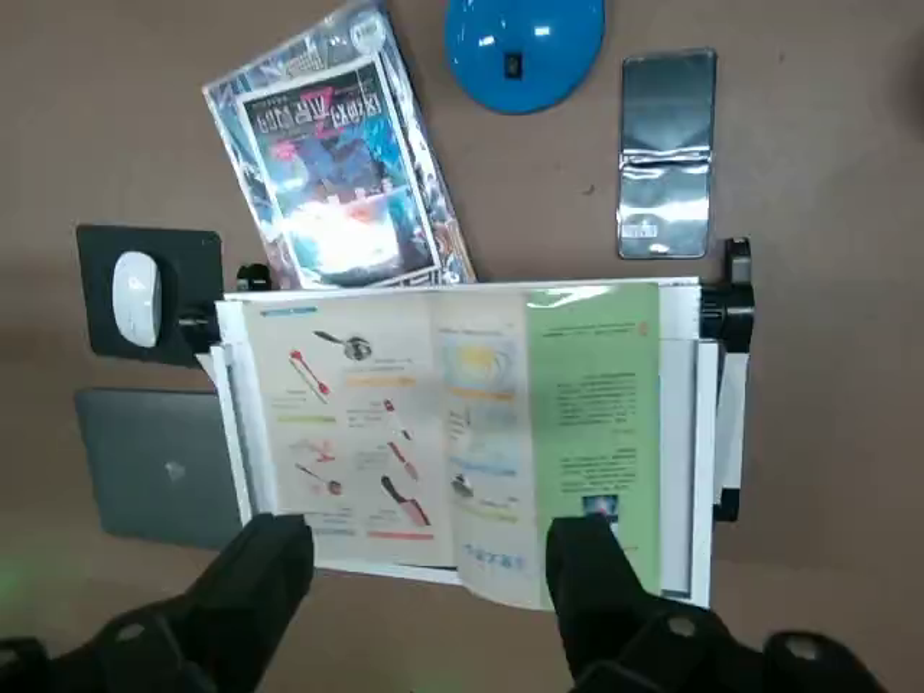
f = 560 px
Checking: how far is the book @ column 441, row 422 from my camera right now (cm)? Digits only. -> 44.9
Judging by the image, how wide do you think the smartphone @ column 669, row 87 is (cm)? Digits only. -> 7.5
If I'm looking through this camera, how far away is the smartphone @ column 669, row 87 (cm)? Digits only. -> 46.1
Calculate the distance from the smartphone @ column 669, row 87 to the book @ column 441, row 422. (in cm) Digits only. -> 33.5
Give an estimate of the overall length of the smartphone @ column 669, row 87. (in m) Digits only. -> 0.166
